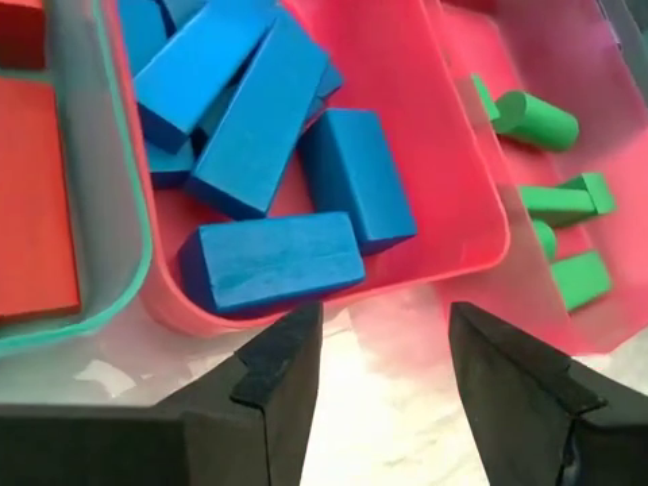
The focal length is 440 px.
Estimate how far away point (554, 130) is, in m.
0.30
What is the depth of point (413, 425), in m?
0.20
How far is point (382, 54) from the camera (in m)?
0.20
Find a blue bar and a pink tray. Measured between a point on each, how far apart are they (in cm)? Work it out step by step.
Blue bar: at (344, 153), depth ≈ 18.4 cm
Pink tray: at (539, 47), depth ≈ 33.1 cm
Difference across the image ≈ 19.0 cm
Depth difference = 33.1 - 18.4 = 14.7 cm
Total distance = sqrt(difference across the image^2 + depth difference^2) = sqrt(19.0^2 + 14.7^2) = 24.0 cm
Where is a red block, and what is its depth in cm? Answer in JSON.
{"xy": [29, 281], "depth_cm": 12.6}
